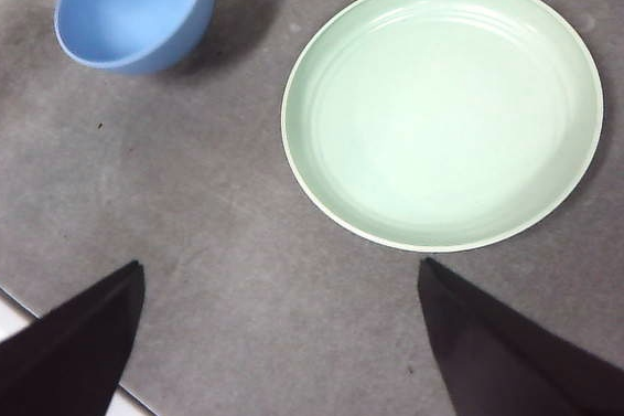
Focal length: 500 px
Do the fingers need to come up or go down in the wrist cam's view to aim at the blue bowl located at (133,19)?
Up.
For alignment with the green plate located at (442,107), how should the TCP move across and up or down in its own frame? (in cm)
11.2 centimetres to the right; 2.1 centimetres down.
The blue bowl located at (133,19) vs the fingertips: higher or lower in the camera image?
Higher.
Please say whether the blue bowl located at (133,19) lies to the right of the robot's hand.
No.
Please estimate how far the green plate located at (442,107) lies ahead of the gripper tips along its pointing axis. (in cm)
Around 23.0 centimetres.
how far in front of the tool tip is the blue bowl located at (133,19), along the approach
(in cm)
Around 35.2 centimetres.
